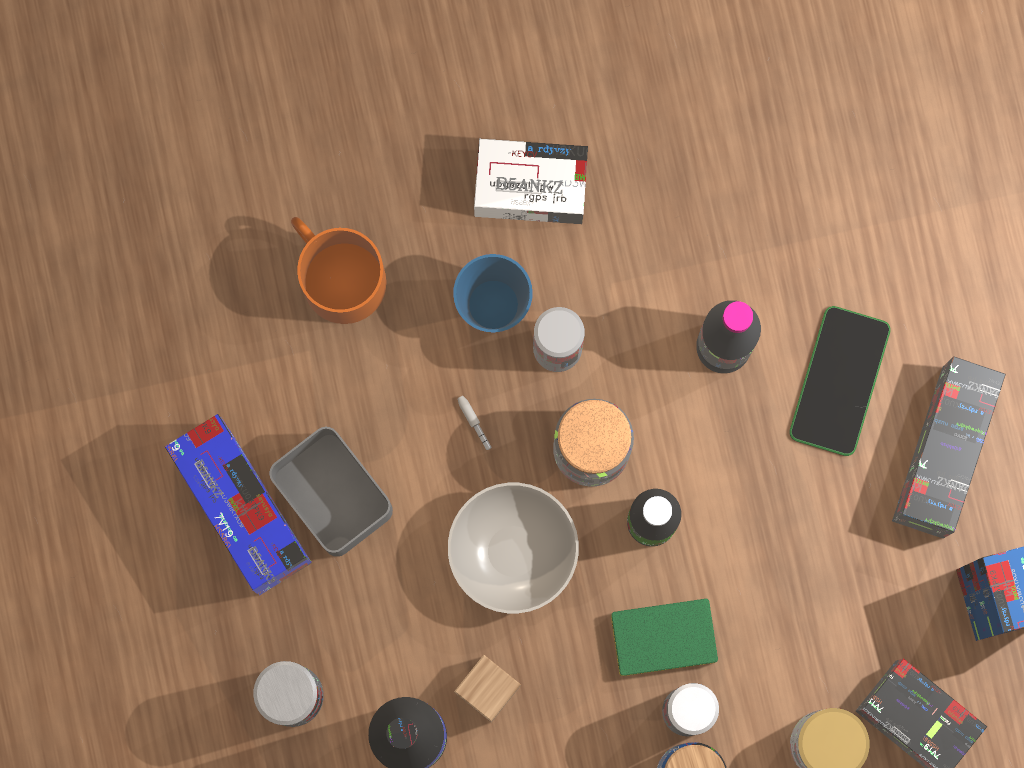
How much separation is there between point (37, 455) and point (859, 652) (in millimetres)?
911

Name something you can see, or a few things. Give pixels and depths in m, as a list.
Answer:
- mug (340, 273): 3.501 m
- bottle (728, 336): 3.314 m

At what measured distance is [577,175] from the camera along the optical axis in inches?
135.92

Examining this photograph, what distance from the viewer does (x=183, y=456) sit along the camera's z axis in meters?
3.386

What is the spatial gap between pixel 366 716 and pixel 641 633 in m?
0.308

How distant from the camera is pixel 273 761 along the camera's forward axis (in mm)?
3442

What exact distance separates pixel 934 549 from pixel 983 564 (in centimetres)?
19.7

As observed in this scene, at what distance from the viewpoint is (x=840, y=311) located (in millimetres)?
3491

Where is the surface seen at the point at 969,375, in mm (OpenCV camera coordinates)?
(483, -9, 3398)

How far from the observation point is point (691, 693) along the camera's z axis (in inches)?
130.58

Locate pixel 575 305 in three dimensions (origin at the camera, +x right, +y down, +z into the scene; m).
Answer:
(0.069, -0.085, 3.501)

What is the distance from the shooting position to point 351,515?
3.471 metres

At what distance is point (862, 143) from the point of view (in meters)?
3.522

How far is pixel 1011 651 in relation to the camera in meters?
3.455

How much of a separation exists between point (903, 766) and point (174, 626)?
0.795 metres
